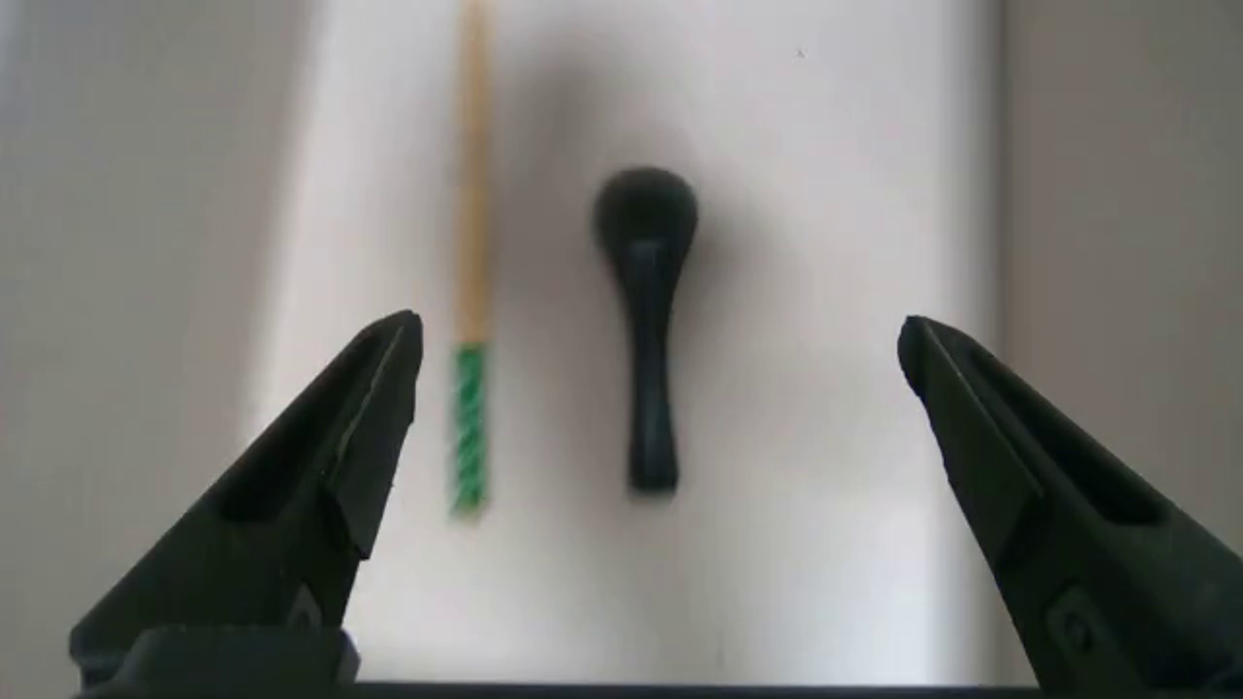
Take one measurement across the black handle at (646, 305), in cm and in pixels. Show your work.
True size ~ 14.3 cm
Opposite edges: (646, 169), (646, 492)
Size in the image = 492 - 169 = 323 px
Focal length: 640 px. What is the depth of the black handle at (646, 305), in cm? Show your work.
Depth = focal length * true size / size in the image = 640 * 14.3 / 323 = 28.3 cm
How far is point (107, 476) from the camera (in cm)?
20.1
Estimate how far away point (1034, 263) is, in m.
0.253
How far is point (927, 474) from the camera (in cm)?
26.9
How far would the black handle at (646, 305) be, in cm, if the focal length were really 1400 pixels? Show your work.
Depth = focal length * true size / size in the image = 1400 * 14.3 / 323 = 62.0 cm
